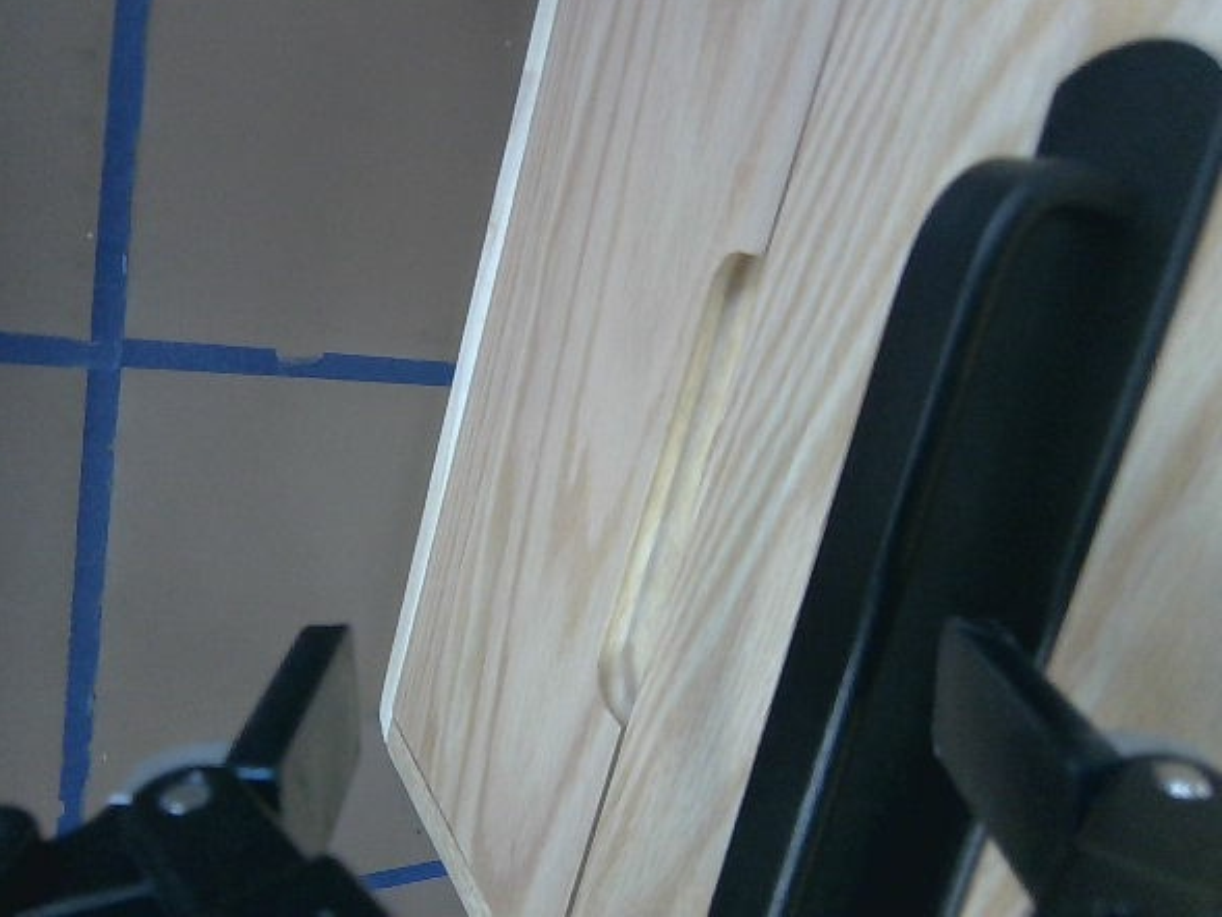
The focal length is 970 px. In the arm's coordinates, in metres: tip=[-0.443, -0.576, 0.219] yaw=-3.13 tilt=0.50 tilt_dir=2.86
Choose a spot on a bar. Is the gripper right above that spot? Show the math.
Bar: at (932, 544)
Where the gripper would land: (329, 339)
Error right in the image ≈ 0.030 m
Error up in the image ≈ 0.025 m (measured in the arm's xy plane; from this camera angle, the point appears below the landing spot)
Image right, in the arm's axes = (cos(yaw), sin(yaw)) = (cos(-3.13), sin(-3.13)) = (-1.000, -0.012)
Image up, in the arm's axes = (-sin(yaw), cos(yaw)) = (0.012, -1.000)
Move = error right × image right + error up × image up = 0.030 × (-1.000, -0.012) + 0.025 × (0.012, -1.000) = (-0.030, -0.025) m
Goal = tip + move = (-0.443, -0.576) + (-0.030, -0.025) = (-0.473, -0.601) m
Distance to move = √((-0.030)² + (-0.025)²) = 0.039 m
Lined up (within 0.02 m)? 0.039 ≥ 0.02, so no
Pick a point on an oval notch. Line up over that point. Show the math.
Oval notch: at (679, 482)
Where the gripper would land: (329, 339)
Error right in the image ≈ 0.049 m
Error up in the image ≈ -0.007 m
Image right, in the arm's axes = (cos(yaw), sin(yaw)) = (cos(-3.13), sin(-3.13)) = (-1.000, -0.012)
Image up, in the arm's axes = (-sin(yaw), cos(yaw)) = (0.012, -1.000)
Move = error right × image right + error up × image up = 0.049 × (-1.000, -0.012) + (-0.007) × (0.012, -1.000) = (-0.049, 0.006) m
Goal = tip + move = (-0.443, -0.576) + (-0.049, 0.006) = (-0.492, -0.570) m
Distance to move = √((-0.049)² + 0.006²) = 0.049 m
Lined up before the move (within 0.02 m)? 0.049 ≥ 0.02, so no
